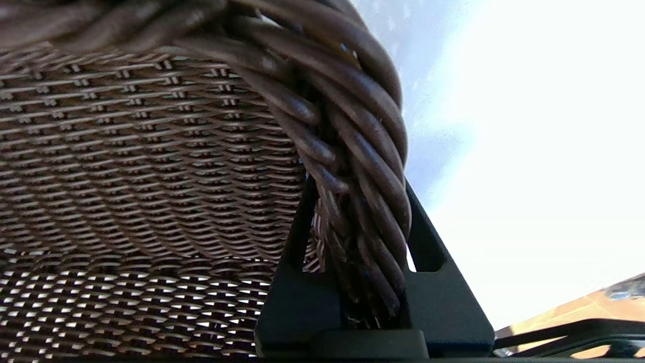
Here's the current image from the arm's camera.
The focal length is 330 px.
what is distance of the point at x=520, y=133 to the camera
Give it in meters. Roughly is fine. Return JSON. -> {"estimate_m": 0.21}
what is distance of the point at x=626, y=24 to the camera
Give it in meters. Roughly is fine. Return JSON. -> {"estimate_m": 0.17}
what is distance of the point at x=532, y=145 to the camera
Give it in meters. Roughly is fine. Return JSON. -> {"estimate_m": 0.21}
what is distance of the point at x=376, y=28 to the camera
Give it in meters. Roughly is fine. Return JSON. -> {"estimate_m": 0.18}
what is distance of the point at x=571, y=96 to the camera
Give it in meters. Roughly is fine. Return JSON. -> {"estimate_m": 0.19}
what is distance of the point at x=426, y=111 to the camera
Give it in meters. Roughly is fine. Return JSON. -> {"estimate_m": 0.20}
